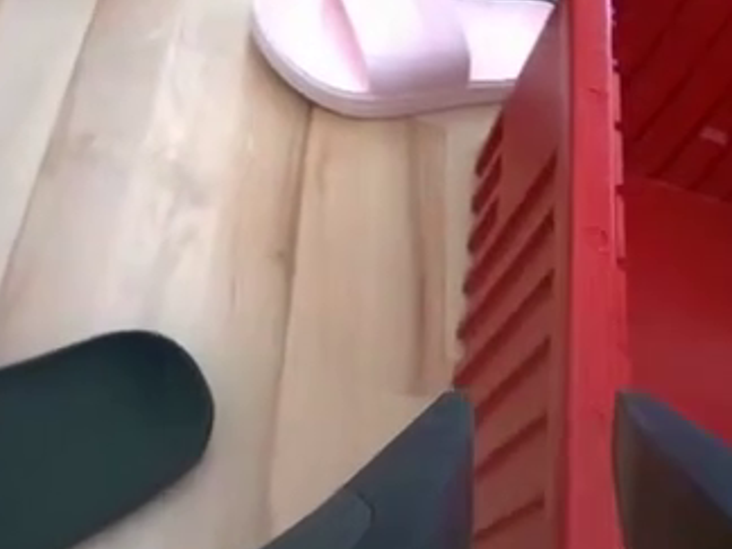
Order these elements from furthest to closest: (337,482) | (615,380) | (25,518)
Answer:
1. (337,482)
2. (25,518)
3. (615,380)

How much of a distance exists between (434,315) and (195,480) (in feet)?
0.532

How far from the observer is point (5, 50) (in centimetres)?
45.2

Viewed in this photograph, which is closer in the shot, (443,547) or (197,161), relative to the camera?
(443,547)

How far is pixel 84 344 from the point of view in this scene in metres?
0.364

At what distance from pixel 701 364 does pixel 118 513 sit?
1.153ft

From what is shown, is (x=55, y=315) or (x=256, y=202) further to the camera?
(x=256, y=202)

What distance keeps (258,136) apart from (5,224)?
14.6cm

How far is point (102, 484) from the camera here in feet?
1.109

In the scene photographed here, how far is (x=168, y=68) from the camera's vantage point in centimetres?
47.7

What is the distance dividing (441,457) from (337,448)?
317 mm

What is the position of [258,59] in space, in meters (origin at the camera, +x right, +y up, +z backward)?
(-0.068, 0.140, -0.500)

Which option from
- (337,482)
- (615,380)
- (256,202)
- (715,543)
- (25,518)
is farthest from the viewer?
(256,202)

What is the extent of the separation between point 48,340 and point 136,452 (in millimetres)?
77

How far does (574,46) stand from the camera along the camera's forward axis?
11.01 inches

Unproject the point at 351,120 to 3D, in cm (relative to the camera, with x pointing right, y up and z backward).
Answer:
(-0.8, 10.2, -49.8)

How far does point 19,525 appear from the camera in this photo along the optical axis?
32.2 cm

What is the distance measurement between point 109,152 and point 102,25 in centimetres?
9.4

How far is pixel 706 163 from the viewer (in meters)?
0.507

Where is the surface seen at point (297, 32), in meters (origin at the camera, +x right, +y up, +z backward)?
(-0.042, 0.153, -0.483)

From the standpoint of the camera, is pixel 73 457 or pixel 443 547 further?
pixel 73 457

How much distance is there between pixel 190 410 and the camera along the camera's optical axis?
360mm

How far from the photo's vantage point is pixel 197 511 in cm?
35.9
